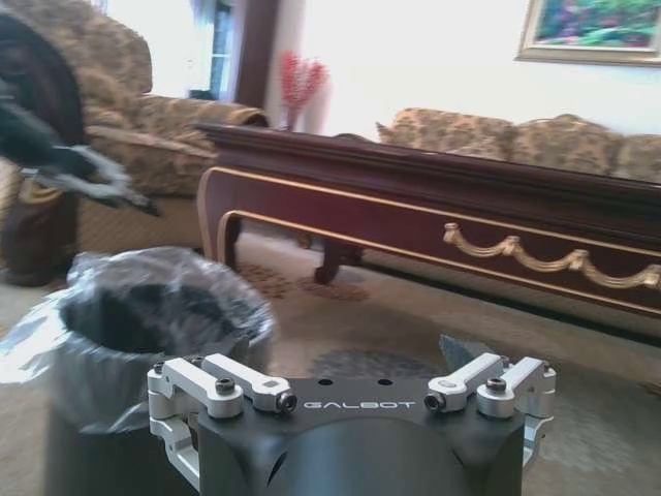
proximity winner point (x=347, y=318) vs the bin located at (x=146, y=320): The bin located at (x=146, y=320).
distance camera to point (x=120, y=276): 0.5 meters.
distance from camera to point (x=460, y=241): 0.8 meters.
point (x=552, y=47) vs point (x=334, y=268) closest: Point (x=334, y=268).
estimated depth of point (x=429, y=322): 1.4 meters.
